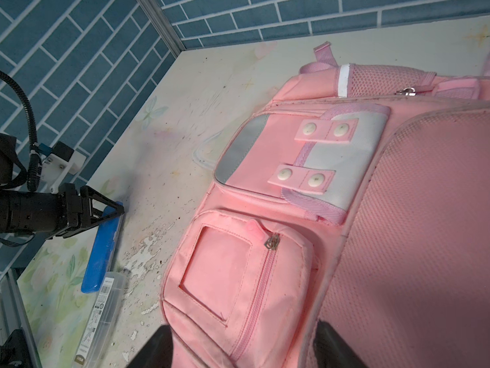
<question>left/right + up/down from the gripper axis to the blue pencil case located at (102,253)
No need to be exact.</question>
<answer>left: 10 inches / down: 6 inches</answer>
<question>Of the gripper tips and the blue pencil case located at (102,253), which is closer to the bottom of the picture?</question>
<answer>the gripper tips</answer>
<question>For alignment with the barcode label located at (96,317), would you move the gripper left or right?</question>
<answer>left</answer>
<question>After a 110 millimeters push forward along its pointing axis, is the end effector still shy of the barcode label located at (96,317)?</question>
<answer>yes</answer>
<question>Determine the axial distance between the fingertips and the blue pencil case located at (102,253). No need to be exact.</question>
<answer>10 inches</answer>
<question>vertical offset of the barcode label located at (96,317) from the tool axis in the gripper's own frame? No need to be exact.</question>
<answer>down: 8 inches</answer>
